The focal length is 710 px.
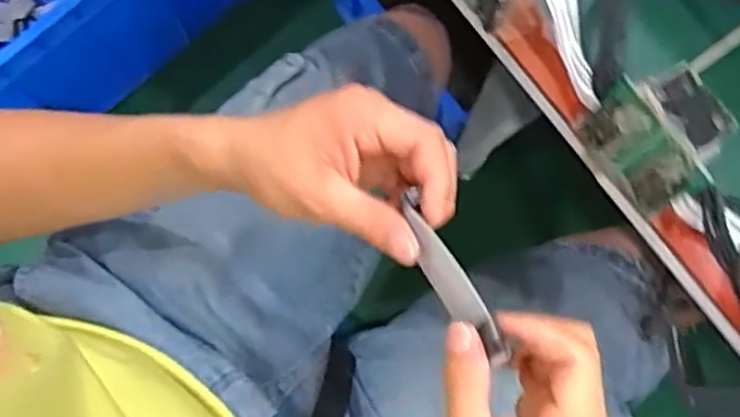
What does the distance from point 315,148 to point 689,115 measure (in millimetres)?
184

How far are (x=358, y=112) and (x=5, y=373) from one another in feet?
0.662

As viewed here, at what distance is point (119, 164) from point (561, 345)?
0.896ft

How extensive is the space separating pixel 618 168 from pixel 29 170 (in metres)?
0.352

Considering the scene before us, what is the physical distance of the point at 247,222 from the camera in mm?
538

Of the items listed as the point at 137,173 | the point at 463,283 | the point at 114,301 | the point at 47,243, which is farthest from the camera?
the point at 47,243

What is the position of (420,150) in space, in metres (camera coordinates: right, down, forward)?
(0.025, -0.029, 0.358)

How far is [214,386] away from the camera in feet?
1.506

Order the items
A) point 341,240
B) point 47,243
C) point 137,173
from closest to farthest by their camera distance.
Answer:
1. point 137,173
2. point 47,243
3. point 341,240

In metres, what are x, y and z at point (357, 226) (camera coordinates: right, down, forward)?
(-0.006, 0.009, 0.367)

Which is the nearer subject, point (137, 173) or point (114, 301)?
point (137, 173)

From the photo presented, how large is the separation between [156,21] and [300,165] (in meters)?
0.904

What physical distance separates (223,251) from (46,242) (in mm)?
137

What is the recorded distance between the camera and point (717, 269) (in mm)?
394

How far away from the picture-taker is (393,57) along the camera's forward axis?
0.663 metres

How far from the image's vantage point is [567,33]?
0.399m

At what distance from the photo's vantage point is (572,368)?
326 mm

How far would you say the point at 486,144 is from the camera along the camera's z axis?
3.621 feet

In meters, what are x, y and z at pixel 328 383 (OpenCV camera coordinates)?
(-0.031, 0.128, 0.519)

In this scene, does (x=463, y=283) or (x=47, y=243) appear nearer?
(x=463, y=283)

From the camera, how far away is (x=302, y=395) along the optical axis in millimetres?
522

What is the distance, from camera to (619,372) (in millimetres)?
543

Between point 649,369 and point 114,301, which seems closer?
point 114,301
